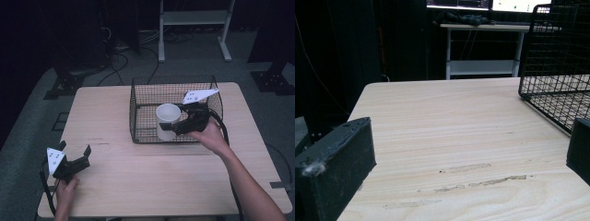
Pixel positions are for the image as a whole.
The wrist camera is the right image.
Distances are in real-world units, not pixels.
Compute the norm of the vector from the spot at pixel column 295, row 142 to the spot at pixel column 465, row 167. Round it. Tell me briefly. I get 160 cm.
What's the z-distance of the spot at pixel column 568, row 208 from the camera? Round it. Tell me briefly. I'd estimate 17 cm.
For the spot at pixel column 518, row 155 and the spot at pixel column 295, row 142, whose distance to the camera is larger? Tell me briefly. the spot at pixel column 295, row 142
Going by depth from the camera, is the spot at pixel column 408, row 76 the nearer one relative to the spot at pixel column 465, row 167? No
distance from camera to the spot at pixel column 490, row 138? Round it. Tell me briefly. 27 cm or so.
Can you estimate how far the spot at pixel column 518, row 155 is from the spot at pixel column 490, row 138? Round it. Tell me briefly. About 5 cm.
